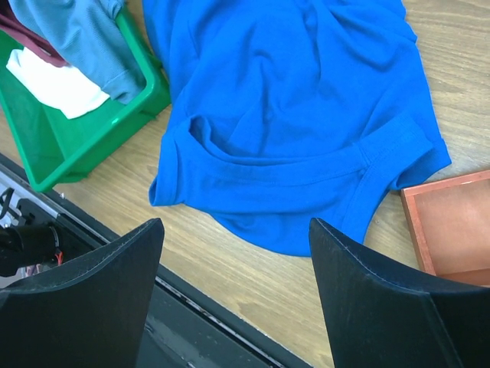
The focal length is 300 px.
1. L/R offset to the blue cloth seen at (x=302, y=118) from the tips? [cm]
right: 6.8
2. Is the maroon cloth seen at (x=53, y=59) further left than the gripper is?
yes
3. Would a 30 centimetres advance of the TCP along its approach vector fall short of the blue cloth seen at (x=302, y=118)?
no
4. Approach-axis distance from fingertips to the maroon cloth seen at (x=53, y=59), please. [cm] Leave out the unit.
33.8
